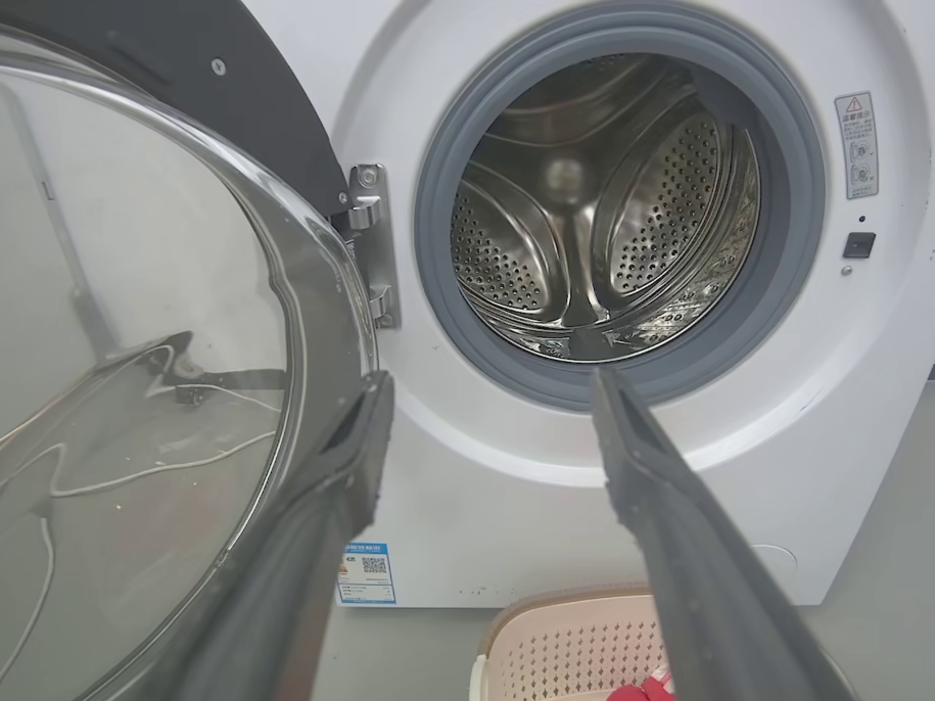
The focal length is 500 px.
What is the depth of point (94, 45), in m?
0.201
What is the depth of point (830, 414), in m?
0.479
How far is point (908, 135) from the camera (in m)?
0.375
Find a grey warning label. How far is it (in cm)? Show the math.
Pixel: (855, 145)
Opposite edges: (853, 95), (865, 196)
Size in pixels = sqrt((865 - 853)^2 + (196 - 95)^2) = 102 px
Physical size: about 8.0 cm
Depth = focal length * physical size / size in pixels = 500 * 8.0 / 102 = 39.2 cm
